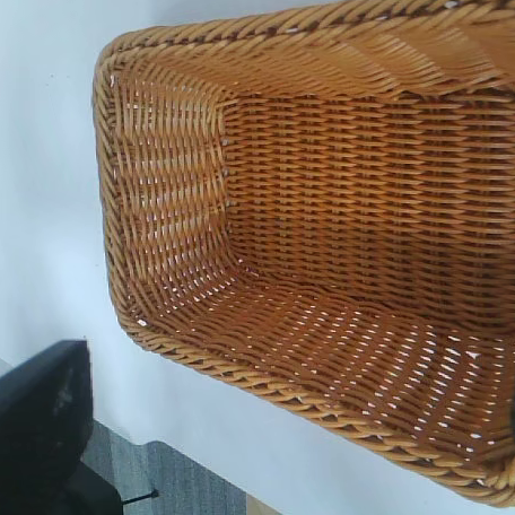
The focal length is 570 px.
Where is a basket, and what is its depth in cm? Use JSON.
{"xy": [348, 188], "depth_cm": 33.6}
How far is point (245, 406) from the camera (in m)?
0.45
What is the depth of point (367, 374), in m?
0.29
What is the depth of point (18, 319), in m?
0.69
